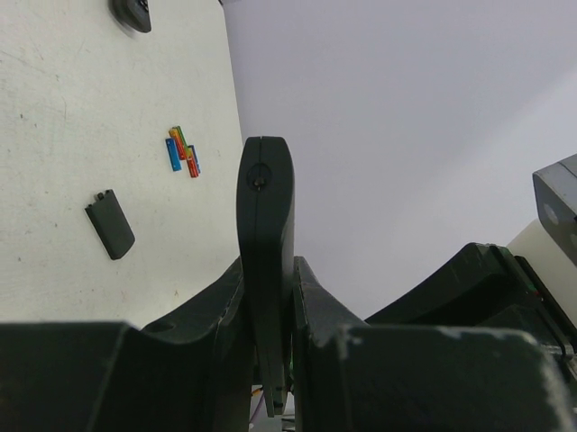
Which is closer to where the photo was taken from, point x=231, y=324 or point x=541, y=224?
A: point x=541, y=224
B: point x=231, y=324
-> B
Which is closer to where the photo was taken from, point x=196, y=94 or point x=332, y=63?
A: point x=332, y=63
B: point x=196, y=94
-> B
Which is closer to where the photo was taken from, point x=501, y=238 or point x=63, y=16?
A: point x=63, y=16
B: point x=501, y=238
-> A
